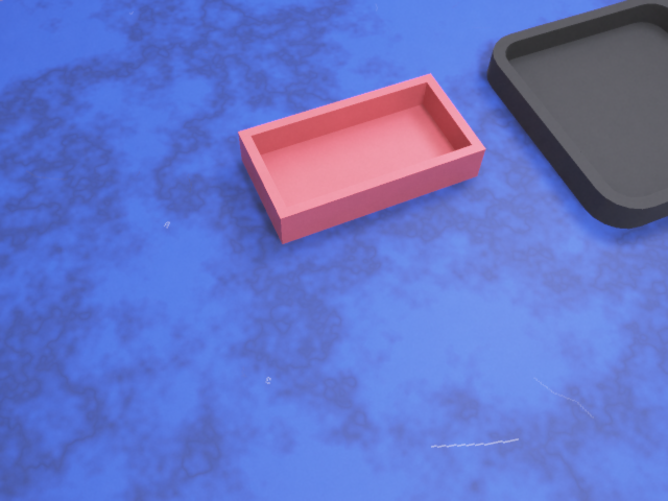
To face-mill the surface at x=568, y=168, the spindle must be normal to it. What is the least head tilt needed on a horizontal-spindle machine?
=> about 0 degrees
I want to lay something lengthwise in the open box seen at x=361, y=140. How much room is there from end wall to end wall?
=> about 0.10m
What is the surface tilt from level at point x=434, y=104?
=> about 89 degrees
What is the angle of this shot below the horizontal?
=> about 57 degrees
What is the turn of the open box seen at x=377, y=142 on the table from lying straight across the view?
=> about 24 degrees
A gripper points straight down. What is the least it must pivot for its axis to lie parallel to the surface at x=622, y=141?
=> about 90 degrees
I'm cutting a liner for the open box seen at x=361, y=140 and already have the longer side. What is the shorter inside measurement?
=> about 0.05m
